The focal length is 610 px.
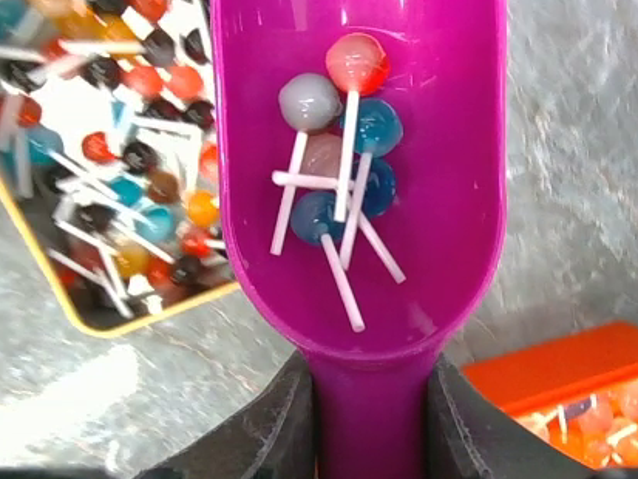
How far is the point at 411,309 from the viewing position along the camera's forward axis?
0.407 ft

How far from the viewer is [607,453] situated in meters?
0.33

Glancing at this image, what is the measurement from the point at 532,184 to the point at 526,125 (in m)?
0.03

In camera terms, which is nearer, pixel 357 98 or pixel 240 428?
pixel 240 428

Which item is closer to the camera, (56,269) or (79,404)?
(56,269)

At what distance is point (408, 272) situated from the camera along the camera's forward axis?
0.431 ft

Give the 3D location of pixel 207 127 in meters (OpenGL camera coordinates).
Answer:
(-0.045, 0.045, -0.256)

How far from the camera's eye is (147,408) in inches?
10.95

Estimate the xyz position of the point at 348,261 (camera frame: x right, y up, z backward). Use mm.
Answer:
(7, -5, -133)

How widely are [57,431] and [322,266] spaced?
196 mm

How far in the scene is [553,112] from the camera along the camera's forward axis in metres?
0.30

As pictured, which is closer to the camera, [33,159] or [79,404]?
[33,159]

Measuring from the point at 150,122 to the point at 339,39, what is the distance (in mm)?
132

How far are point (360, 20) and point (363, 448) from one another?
0.311 feet

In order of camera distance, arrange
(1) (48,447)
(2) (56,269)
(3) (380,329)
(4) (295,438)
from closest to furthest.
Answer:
(4) (295,438) → (3) (380,329) → (2) (56,269) → (1) (48,447)

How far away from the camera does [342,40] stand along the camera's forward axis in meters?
0.14

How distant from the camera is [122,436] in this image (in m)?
0.28

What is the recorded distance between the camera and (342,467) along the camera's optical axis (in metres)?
0.12

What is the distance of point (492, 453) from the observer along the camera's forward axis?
8.1 centimetres

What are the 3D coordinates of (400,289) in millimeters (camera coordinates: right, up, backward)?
(18, -11, -129)

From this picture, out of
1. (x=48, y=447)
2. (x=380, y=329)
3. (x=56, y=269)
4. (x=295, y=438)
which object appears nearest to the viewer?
(x=295, y=438)

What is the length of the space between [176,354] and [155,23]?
139mm
